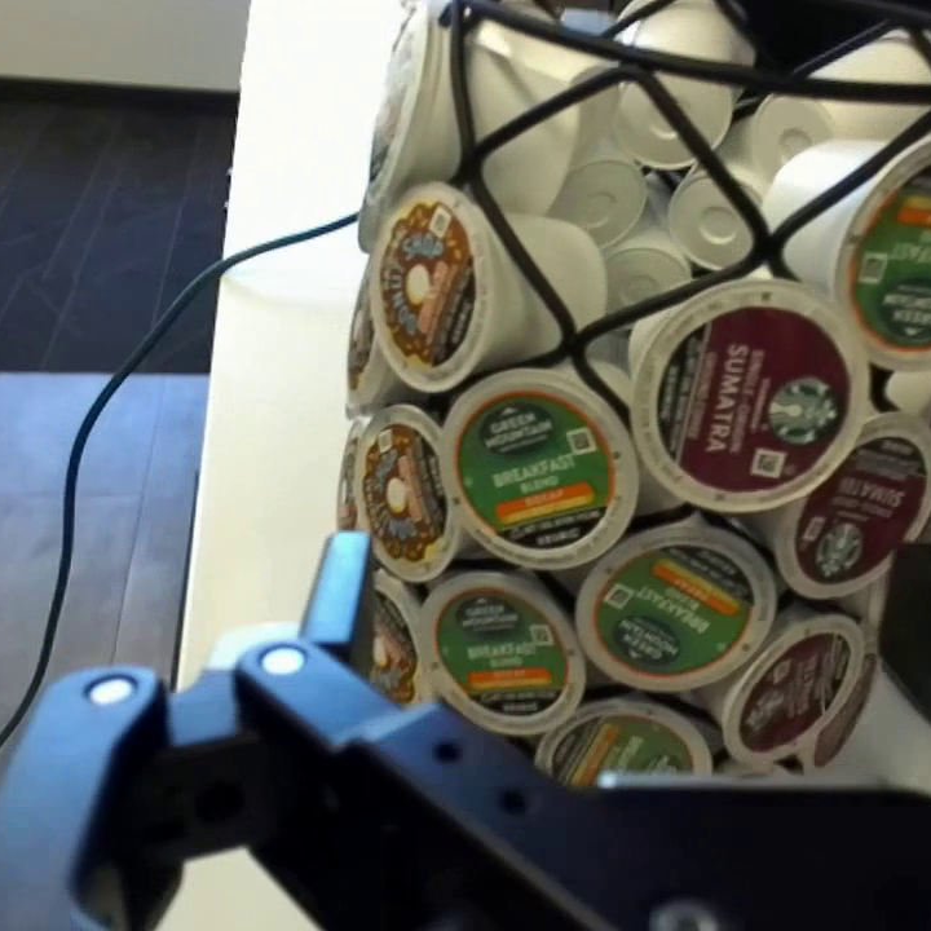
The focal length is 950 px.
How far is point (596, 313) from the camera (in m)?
0.22
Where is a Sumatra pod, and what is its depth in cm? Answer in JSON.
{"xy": [753, 393], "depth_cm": 19.6}
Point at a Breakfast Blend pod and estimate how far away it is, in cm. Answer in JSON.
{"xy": [673, 605], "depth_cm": 23.1}
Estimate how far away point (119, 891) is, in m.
0.09
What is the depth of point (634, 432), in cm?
20.4
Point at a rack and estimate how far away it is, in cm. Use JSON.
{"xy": [767, 245], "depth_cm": 19.7}
